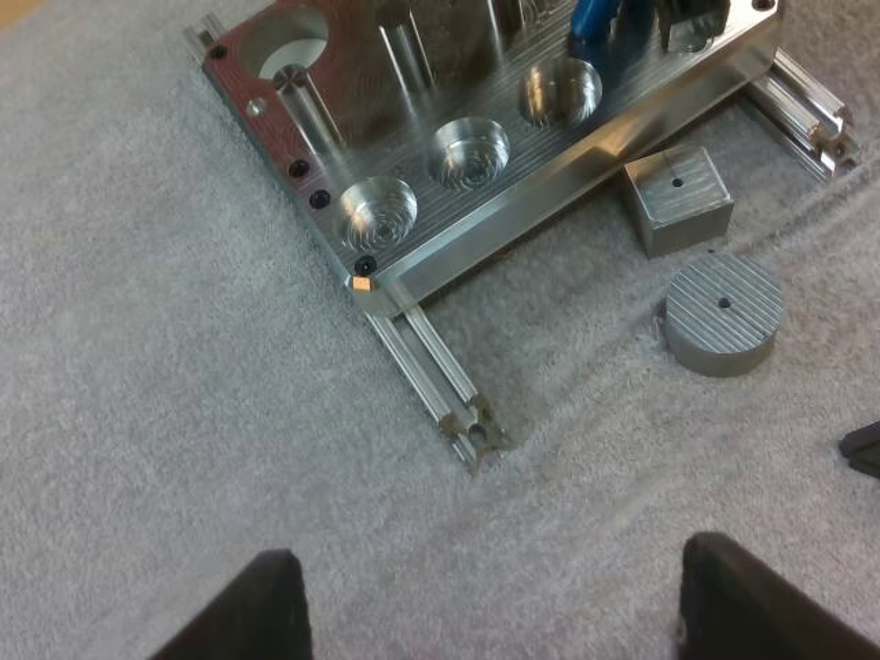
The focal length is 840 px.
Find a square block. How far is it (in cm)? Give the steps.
Pixel: (677, 191)
Edge pixels: (664, 152), (695, 243)
Size in pixels = sqrt((695 - 664)**2 + (243 - 152)**2) = 96 px
True size ~ 4.7 cm
Depth = focal length * true size / size in pixels = 840 * 4.7 / 96 = 41.1 cm
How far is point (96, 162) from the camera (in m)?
0.52
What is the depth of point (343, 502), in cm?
40.0
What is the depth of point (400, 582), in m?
0.38
